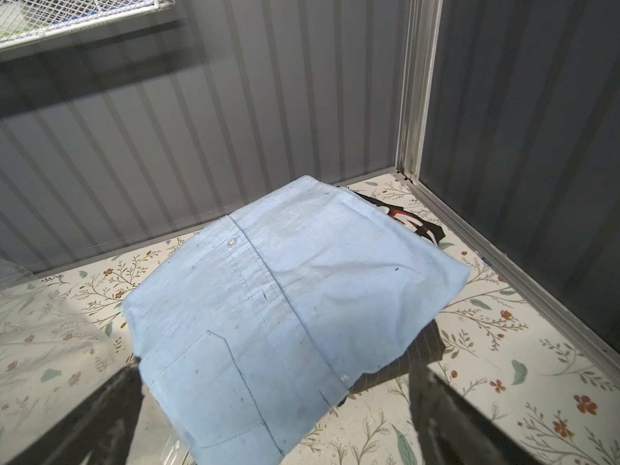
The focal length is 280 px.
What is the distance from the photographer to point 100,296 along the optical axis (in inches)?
18.08

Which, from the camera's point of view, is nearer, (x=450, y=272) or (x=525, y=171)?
(x=450, y=272)

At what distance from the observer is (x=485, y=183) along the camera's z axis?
19.30 inches

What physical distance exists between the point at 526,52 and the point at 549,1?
0.159 ft

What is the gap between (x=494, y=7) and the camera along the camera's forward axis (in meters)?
0.39

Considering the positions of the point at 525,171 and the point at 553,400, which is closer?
the point at 553,400

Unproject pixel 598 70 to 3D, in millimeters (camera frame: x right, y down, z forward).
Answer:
(288, -153, 311)

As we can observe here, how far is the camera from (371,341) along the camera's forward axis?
223 mm

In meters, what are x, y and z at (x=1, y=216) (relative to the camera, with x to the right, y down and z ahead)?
(-0.576, -0.027, 0.447)

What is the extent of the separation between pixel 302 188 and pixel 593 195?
0.33 m

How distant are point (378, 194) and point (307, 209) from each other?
305 mm

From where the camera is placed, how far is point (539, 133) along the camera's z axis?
383 mm

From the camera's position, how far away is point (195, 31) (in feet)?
1.30

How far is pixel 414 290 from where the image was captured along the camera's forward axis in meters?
0.23

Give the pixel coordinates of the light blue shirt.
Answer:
[279, 297]

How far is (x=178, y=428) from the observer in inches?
8.17

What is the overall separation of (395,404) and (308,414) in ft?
0.50

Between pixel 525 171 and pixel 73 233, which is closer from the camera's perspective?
pixel 525 171
